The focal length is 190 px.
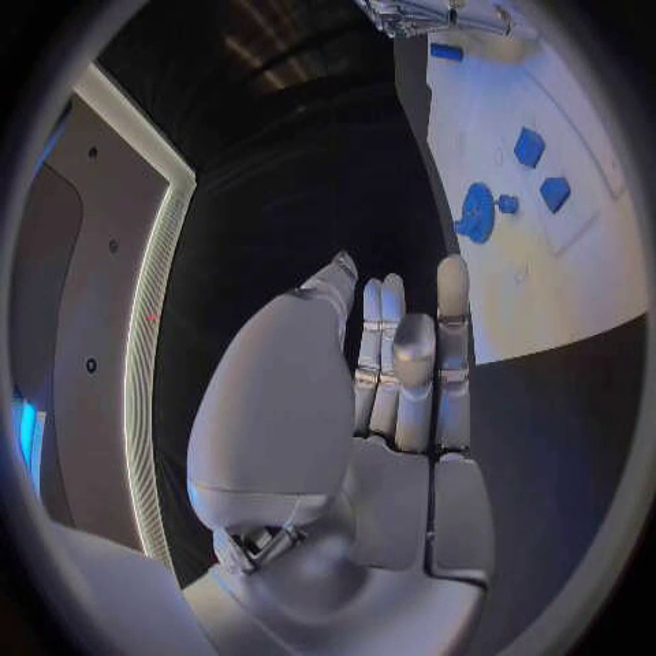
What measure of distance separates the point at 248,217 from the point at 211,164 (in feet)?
3.237

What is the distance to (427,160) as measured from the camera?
308 millimetres

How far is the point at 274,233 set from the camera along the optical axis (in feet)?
2.750

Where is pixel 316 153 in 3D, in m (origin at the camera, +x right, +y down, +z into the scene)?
(-0.075, -0.738, 0.807)

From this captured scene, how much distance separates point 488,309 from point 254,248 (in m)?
0.965

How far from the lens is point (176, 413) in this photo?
1032 mm

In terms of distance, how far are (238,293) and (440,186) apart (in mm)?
922

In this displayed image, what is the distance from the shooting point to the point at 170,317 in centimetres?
117.0

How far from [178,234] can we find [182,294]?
60.8 cm

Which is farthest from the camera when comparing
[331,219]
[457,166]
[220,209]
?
[220,209]

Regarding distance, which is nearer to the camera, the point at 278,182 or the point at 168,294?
the point at 278,182

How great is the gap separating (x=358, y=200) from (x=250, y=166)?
86.3cm

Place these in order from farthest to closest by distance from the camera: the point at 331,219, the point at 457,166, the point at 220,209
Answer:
1. the point at 220,209
2. the point at 331,219
3. the point at 457,166

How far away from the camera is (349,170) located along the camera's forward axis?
72.5cm

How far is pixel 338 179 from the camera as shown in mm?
739

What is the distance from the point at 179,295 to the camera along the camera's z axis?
114.0 cm

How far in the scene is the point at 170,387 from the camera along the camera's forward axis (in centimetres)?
108.6

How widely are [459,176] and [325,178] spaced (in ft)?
2.391

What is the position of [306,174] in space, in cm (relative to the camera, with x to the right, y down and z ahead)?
(-12.1, -62.8, 81.1)

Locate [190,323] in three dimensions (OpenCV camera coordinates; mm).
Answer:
(-947, -28, 1039)

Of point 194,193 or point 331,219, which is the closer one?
point 331,219

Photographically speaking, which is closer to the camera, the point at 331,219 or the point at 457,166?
the point at 457,166

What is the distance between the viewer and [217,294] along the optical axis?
94.9 cm
